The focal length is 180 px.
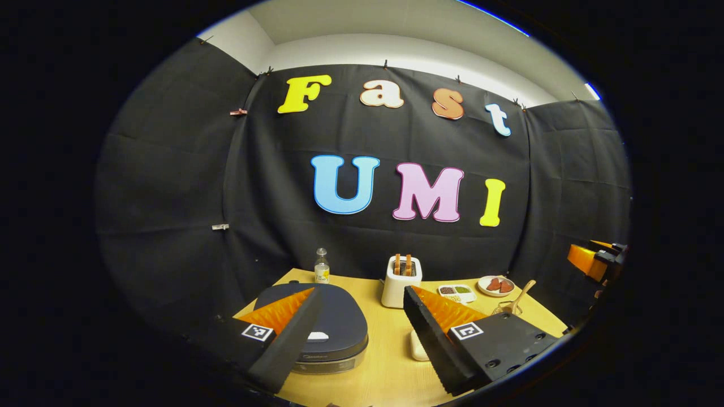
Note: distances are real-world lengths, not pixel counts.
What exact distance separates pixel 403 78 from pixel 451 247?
1150 millimetres

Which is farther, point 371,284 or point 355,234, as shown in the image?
point 355,234

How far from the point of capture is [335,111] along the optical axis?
85.0 centimetres

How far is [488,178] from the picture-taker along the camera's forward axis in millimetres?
806

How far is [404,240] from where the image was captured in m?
0.859

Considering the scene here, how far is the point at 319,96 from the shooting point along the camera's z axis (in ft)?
2.785

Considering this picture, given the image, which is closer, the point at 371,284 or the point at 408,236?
the point at 371,284

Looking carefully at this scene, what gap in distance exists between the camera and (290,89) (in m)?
0.839

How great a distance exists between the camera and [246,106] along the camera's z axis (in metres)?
0.809

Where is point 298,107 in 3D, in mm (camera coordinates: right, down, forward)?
(-363, -655, 846)

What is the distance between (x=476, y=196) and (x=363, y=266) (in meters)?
0.724

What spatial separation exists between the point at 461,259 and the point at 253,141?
1385 millimetres

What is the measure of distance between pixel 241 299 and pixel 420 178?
134.5 cm

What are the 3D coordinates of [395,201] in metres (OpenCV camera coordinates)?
(0.161, -0.035, 0.857)

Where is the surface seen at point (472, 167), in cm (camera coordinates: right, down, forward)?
(59.2, -24.7, 81.1)

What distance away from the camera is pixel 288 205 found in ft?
2.872

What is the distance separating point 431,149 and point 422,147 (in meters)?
0.046

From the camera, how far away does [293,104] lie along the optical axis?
2.772 feet

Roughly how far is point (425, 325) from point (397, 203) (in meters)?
0.792

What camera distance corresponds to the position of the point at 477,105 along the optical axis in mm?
780

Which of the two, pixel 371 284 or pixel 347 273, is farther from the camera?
pixel 347 273
